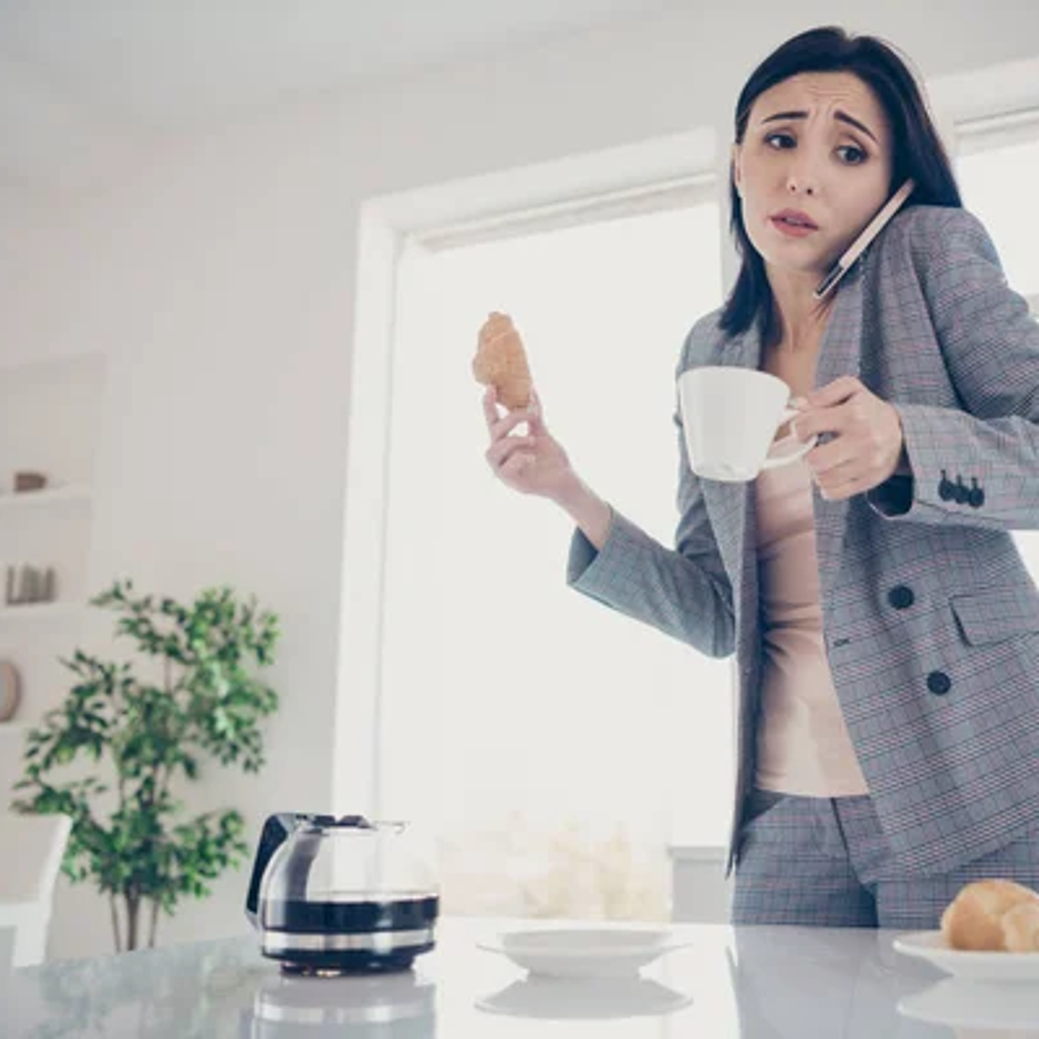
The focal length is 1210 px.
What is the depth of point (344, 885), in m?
0.766
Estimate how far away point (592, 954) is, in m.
0.688
